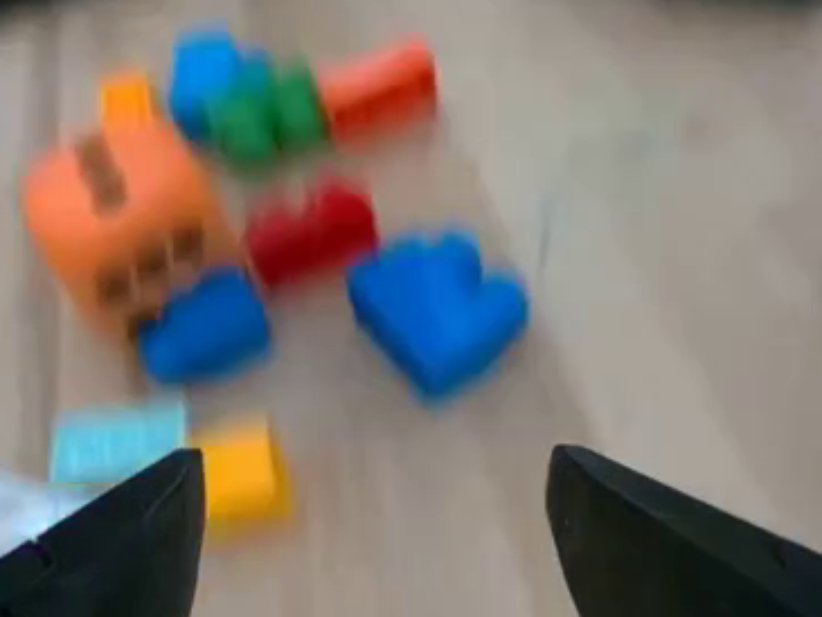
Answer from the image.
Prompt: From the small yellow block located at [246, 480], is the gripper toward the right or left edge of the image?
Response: Right

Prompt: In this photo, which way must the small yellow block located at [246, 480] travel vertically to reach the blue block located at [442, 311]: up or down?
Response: Up

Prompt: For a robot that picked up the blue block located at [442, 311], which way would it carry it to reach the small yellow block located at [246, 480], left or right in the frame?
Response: Left

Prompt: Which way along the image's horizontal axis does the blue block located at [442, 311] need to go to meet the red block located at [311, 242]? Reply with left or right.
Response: Left

